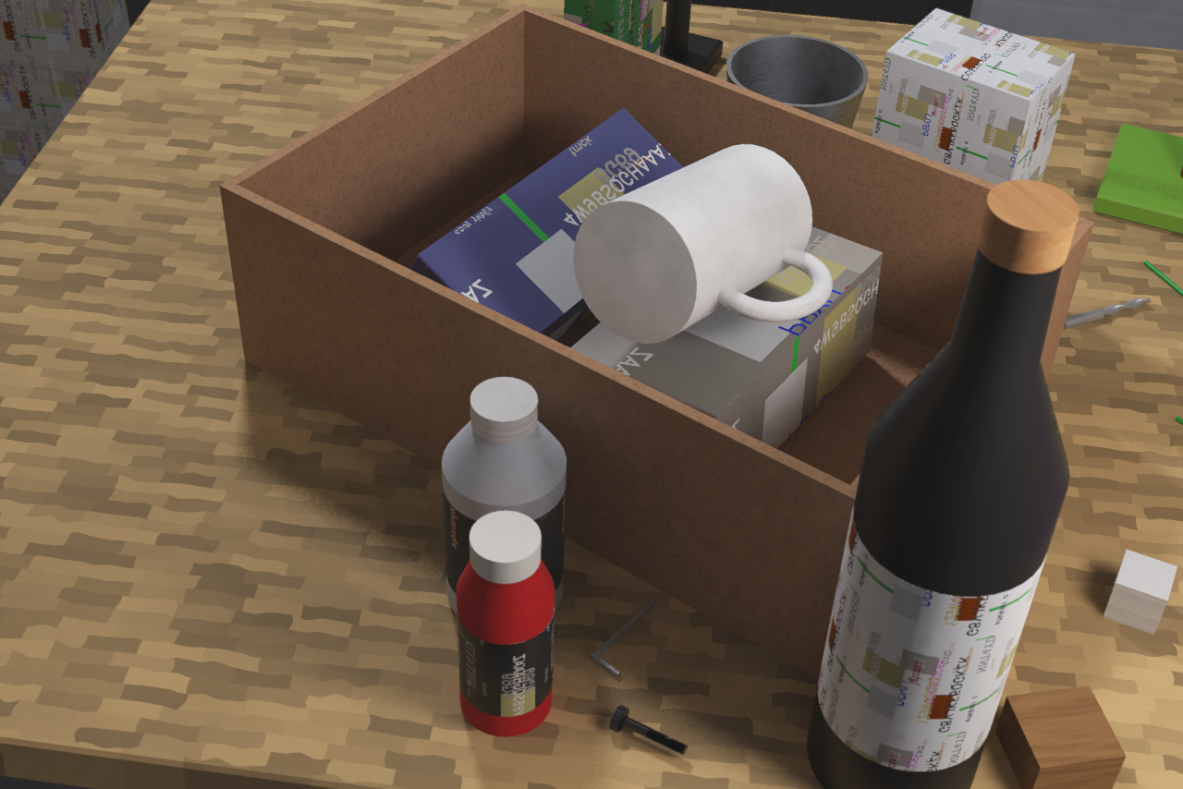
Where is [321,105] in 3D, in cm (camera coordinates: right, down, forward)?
(-19.1, -20.4, 112.6)

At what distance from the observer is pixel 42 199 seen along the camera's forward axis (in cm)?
102.9

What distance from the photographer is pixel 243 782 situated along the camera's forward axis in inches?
27.94

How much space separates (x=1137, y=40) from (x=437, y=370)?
6.589ft

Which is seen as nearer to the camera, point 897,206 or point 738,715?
point 738,715

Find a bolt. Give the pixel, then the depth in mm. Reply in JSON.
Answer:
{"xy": [643, 730], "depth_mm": 720}

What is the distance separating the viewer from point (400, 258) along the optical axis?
38.94 inches

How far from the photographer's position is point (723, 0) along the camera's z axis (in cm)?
313.1

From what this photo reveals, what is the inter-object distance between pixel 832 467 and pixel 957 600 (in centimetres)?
26.5

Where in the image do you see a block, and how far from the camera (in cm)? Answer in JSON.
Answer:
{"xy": [1059, 740], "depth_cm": 70.1}

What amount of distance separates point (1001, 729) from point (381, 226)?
467 millimetres

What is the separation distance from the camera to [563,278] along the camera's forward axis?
87.3cm

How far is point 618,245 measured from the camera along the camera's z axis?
30.28 inches

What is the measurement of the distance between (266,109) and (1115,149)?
58.9 centimetres

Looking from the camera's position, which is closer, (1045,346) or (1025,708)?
(1025,708)

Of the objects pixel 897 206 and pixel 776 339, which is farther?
pixel 897 206

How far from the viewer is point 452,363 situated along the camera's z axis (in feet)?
2.615

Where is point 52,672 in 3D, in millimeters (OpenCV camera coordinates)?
(-252, 130, 743)

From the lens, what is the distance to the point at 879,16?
204.9cm
